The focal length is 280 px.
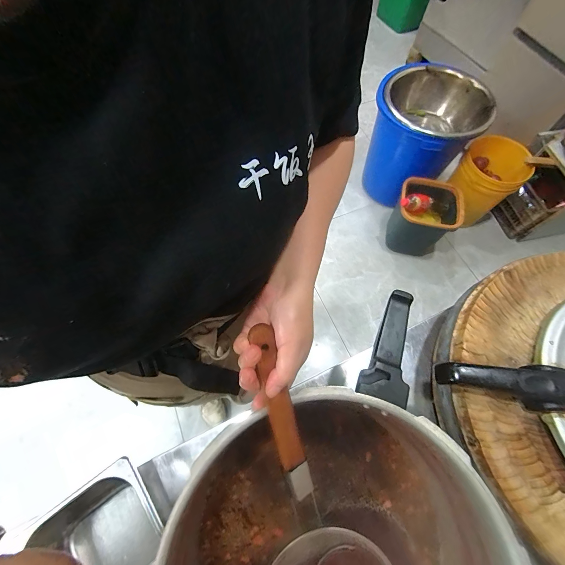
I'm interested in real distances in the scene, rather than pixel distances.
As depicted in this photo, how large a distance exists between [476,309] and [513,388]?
0.406ft

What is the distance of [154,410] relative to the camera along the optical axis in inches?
44.73

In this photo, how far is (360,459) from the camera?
1.352 feet

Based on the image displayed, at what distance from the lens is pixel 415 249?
4.521 feet

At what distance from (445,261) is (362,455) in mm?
1314

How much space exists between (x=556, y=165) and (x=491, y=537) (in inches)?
59.96

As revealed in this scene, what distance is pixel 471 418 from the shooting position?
381mm

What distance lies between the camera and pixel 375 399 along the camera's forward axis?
0.308m

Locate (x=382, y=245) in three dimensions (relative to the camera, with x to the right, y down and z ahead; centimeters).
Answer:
(52.4, -19.6, 148.7)

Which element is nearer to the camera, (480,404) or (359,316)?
(480,404)

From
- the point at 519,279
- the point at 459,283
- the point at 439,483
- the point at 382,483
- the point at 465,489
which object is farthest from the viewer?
the point at 459,283

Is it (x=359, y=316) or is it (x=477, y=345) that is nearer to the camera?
(x=477, y=345)

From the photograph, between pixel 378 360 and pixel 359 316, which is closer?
pixel 378 360

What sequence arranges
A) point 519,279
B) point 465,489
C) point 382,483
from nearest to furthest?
point 465,489, point 382,483, point 519,279

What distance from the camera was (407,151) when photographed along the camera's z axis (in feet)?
4.005

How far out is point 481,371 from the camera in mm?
364

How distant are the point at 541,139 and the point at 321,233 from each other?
1.555 m

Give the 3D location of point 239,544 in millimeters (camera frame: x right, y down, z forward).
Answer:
(-57, 344, 372)

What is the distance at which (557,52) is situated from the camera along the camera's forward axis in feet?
3.754

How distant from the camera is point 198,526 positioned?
37.7cm

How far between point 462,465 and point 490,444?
12.0 centimetres

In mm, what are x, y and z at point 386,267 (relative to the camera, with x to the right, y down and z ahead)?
(518, -75, 1414)

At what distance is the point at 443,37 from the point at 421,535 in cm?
225.1
